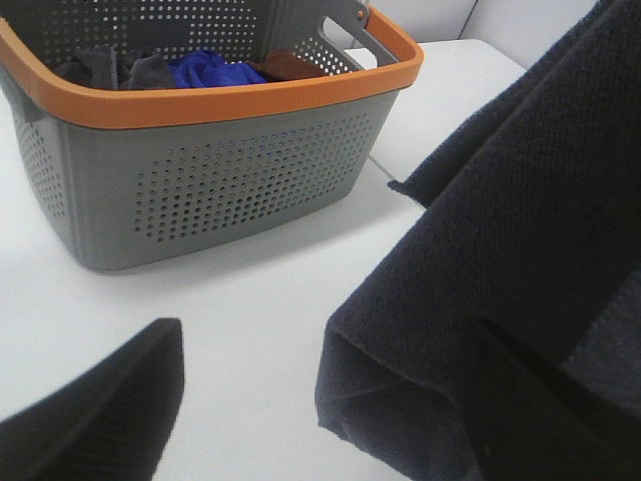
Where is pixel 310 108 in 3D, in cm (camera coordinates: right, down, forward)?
(-0.7, -8.6, 37.8)

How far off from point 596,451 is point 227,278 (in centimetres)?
40.2

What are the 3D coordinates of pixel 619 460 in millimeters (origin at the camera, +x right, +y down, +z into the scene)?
(38, 30, 65)

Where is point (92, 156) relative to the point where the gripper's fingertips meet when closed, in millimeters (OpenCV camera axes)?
(-141, -72, 192)

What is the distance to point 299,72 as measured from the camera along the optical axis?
22.95 inches

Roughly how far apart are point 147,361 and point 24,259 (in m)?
0.374

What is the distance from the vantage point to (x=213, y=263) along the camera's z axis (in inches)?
17.99

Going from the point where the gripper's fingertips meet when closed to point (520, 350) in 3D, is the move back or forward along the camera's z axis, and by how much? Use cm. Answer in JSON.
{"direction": "back", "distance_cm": 2.1}

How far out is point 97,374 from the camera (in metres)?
0.089

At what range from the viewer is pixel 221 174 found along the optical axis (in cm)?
37.9

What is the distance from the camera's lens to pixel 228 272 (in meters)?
0.456

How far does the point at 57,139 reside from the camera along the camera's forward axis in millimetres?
308

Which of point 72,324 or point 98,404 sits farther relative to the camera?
point 72,324

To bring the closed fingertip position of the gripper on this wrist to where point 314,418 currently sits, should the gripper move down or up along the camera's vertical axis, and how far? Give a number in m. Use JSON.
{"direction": "down", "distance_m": 0.119}

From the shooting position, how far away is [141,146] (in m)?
0.318

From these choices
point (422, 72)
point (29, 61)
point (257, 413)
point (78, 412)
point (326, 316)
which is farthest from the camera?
point (422, 72)

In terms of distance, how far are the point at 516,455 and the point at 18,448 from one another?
81 millimetres

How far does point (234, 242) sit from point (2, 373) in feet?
0.681

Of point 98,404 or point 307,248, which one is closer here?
point 98,404

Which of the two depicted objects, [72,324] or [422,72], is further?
[422,72]

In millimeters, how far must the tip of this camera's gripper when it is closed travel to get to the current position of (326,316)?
338

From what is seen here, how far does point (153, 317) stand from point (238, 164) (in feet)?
0.467

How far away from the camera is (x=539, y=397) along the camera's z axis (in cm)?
8.4

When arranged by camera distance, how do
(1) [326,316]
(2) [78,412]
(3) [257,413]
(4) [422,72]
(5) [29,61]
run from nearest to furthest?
(2) [78,412], (5) [29,61], (3) [257,413], (1) [326,316], (4) [422,72]

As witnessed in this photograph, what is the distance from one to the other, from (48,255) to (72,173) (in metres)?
0.128

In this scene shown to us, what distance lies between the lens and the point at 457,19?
3.297 feet

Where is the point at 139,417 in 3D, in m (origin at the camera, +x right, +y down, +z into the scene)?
(-0.033, 0.036, 0.093)
